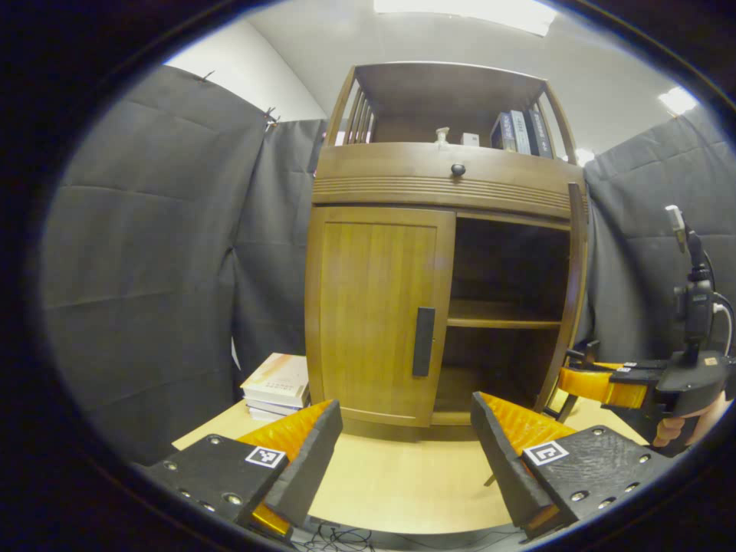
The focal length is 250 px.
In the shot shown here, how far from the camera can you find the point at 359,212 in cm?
47.6

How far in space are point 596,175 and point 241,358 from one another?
227.4cm

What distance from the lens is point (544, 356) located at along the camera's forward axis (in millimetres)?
497

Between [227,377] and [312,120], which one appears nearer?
[227,377]

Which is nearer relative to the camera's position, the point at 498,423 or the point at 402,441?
the point at 498,423

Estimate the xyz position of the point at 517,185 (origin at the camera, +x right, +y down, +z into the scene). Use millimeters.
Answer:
(296, -213, 399)

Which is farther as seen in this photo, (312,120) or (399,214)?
(312,120)

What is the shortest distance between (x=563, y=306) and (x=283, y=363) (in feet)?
2.855

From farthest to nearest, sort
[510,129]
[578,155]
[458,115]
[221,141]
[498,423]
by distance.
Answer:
[221,141] → [458,115] → [510,129] → [578,155] → [498,423]

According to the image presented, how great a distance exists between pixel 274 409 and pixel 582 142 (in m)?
2.195

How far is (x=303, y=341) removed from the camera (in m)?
1.099

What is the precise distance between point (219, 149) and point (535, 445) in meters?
1.364

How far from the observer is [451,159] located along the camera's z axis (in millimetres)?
432

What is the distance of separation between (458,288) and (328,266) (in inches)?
19.38

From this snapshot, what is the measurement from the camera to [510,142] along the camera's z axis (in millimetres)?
508

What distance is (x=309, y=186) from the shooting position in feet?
3.678

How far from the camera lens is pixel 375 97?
698 millimetres

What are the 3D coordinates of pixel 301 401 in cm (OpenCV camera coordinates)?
(-19.0, 37.5, 56.0)

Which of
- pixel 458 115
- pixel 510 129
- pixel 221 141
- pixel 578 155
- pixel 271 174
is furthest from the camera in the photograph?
pixel 271 174

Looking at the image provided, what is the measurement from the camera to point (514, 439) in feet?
0.257

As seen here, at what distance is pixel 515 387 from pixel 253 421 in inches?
32.84

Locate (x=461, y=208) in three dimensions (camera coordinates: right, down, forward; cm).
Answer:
(18.0, -15.3, 43.6)

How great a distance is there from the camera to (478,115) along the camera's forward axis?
681 millimetres
